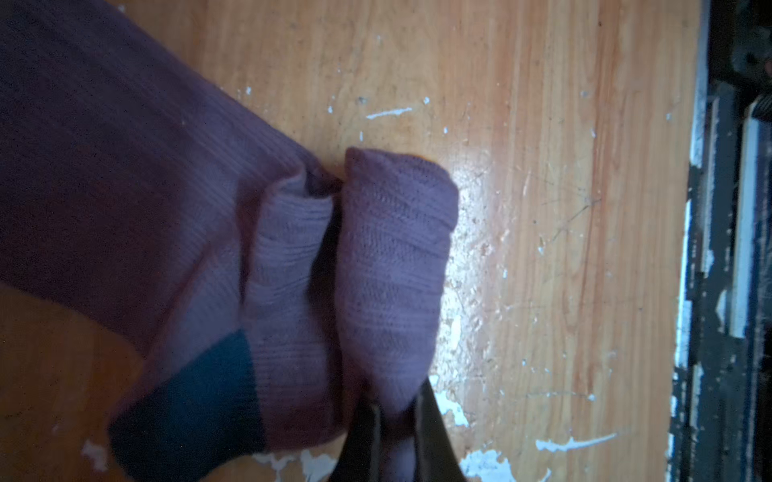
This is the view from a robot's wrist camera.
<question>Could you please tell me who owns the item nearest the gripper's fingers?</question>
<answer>I'm sorry, but I can't tell who owns it from a photo.</answer>
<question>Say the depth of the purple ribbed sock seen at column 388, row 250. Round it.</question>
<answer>8 centimeters</answer>
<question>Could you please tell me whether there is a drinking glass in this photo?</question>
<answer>No, there is no drinking glass in view.</answer>
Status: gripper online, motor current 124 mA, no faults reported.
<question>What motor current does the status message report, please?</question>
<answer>124 mA</answer>
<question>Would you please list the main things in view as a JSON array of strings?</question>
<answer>["purple ribbed fabric item like a sock, with a teal section", "scuffed wooden surface", "dark gripper fingers", "dark structure with pale strips at the right edge"]</answer>
